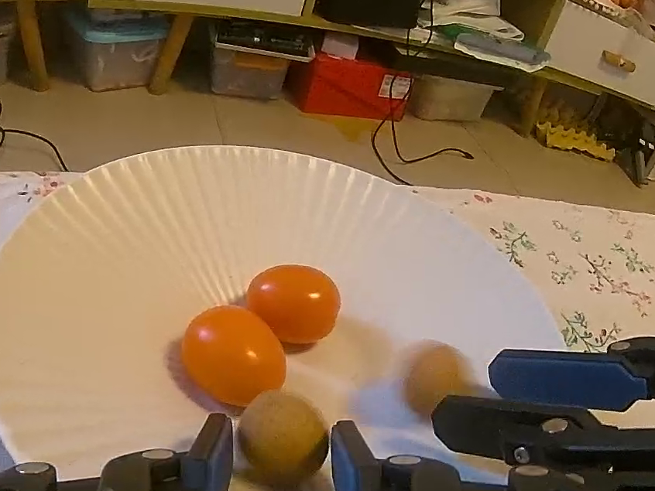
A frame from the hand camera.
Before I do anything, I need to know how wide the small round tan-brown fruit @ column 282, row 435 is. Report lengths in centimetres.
2.3 centimetres
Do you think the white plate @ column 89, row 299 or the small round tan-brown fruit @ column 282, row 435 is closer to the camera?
The small round tan-brown fruit
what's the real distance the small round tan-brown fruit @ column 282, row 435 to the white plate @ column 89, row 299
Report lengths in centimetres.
8.7 centimetres
